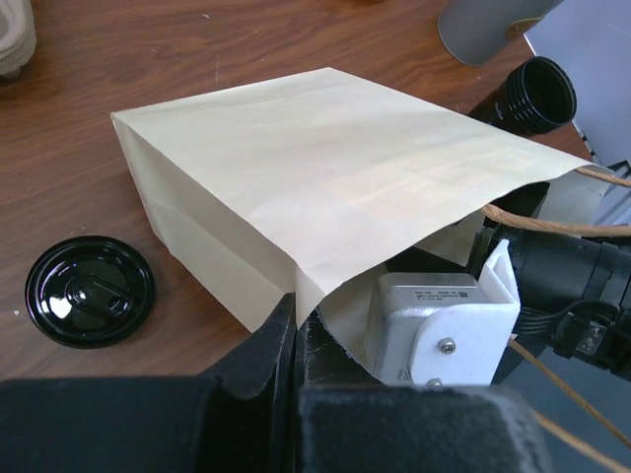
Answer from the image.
Estimate the real-world distance between the spot at pixel (x=8, y=320) and the spot at pixel (x=122, y=51). (Unit: centimetres) Leave out the unit. Answer: 27.7
From this vantage point, how far off is the spot at pixel (x=122, y=51) (centimetres)? Leave out the unit. Answer: 39.1
Please estimate how far the spot at pixel (x=116, y=78) lies from the spot at pixel (x=181, y=412). (Unit: centimetres) Leave out the unit. Answer: 44.0
Please report the distance between the lens and the spot at pixel (x=378, y=289). (Unit: centimetres) Leave out the unit. Answer: 14.7
Give me the range from the camera to the spot at pixel (x=116, y=78). (Unit: centimetres) Leave out the unit. Answer: 38.4
